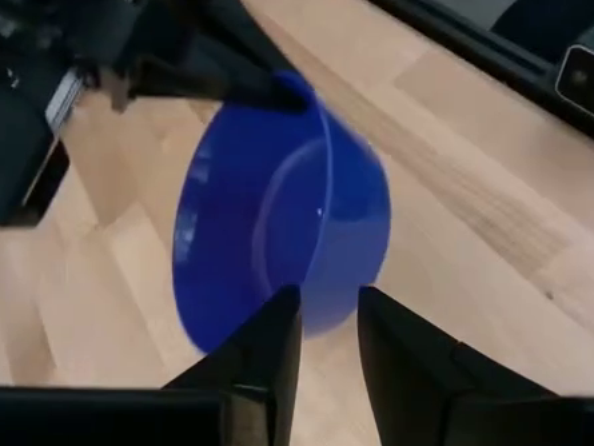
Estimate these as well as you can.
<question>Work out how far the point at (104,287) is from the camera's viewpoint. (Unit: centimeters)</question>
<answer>Maybe 38.7 centimeters.</answer>
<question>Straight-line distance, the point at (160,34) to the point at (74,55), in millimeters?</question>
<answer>My estimate is 30 millimeters.</answer>
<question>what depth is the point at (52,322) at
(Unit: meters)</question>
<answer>About 0.395 meters.</answer>
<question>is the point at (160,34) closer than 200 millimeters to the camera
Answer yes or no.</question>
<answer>yes</answer>
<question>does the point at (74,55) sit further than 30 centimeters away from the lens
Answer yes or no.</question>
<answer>no</answer>
